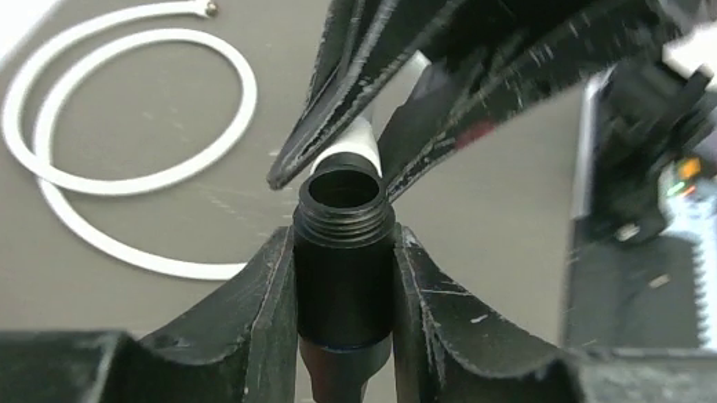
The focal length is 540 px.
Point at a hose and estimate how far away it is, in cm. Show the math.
Location: (35, 158)
Edge pixels: (0, 122), (236, 141)
Apparent size = sqrt((236 - 0)^2 + (141 - 122)^2) = 237 px
Real size: about 26.9 cm
Depth = focal length * real size / apparent size = 540 * 26.9 / 237 = 61.3 cm
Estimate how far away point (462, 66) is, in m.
0.184
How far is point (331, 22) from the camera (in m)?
0.198
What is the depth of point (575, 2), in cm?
15.3
